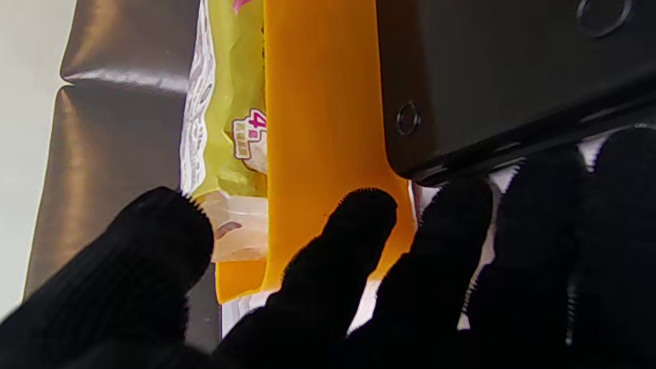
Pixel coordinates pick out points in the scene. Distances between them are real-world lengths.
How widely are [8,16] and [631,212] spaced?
0.624 m

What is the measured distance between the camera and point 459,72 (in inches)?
5.43

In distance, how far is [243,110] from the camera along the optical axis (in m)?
0.180

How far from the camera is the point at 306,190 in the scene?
0.171 metres

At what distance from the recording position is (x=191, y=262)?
91 millimetres

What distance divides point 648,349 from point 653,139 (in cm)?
3.9

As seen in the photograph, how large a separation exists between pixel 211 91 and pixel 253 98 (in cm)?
2.5

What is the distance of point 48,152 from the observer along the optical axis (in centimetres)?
48.7

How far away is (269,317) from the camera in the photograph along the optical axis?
0.107m

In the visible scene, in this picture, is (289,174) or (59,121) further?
(59,121)

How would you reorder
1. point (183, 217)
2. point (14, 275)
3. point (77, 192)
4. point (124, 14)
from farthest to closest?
1. point (124, 14)
2. point (77, 192)
3. point (14, 275)
4. point (183, 217)

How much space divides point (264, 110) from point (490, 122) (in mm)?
89

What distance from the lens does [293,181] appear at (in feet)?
0.559

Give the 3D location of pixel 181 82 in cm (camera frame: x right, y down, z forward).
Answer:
(-18.7, -13.1, 58.6)

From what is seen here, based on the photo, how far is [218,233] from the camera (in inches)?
7.69

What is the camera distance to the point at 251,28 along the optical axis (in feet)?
0.635

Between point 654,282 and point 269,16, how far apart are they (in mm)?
160

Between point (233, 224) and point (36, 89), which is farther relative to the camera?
point (36, 89)

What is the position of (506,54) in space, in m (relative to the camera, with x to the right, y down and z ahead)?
(0.047, -0.034, 0.121)

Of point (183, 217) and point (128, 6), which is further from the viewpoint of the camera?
point (128, 6)

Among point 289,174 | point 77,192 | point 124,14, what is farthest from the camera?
point 124,14

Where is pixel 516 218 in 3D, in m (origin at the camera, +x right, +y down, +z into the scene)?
(0.044, 0.008, 0.109)
